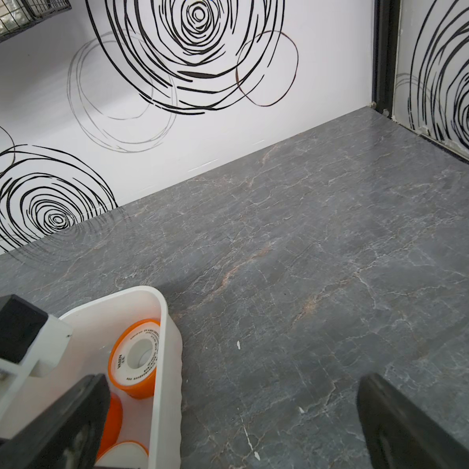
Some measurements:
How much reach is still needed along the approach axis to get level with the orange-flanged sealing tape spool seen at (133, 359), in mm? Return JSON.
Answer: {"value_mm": 135}
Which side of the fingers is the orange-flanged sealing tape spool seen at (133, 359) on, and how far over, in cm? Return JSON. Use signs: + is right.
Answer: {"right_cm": -10.7}
